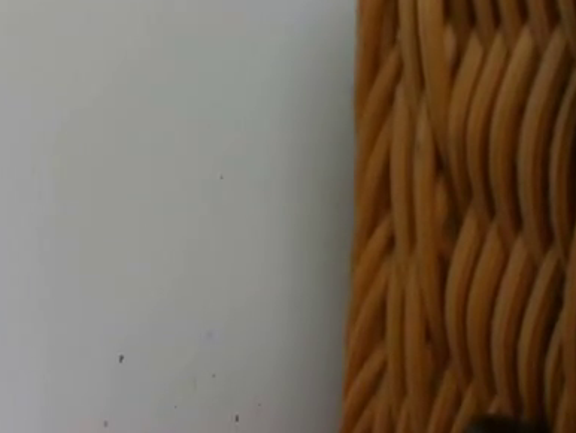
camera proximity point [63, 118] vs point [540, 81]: point [540, 81]
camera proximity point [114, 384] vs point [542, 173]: point [542, 173]
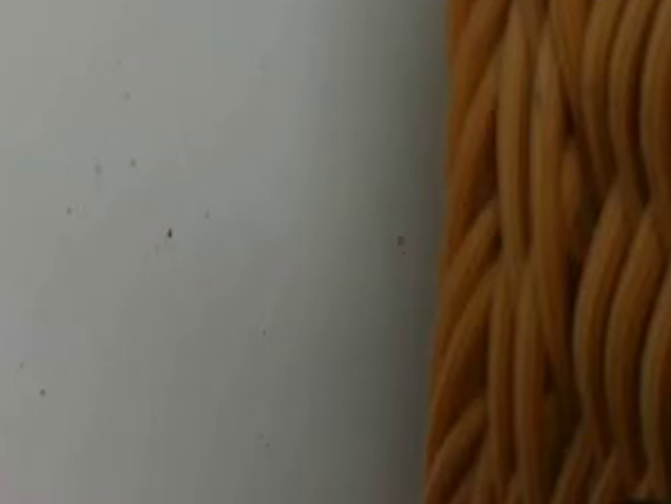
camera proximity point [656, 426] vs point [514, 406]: point [656, 426]
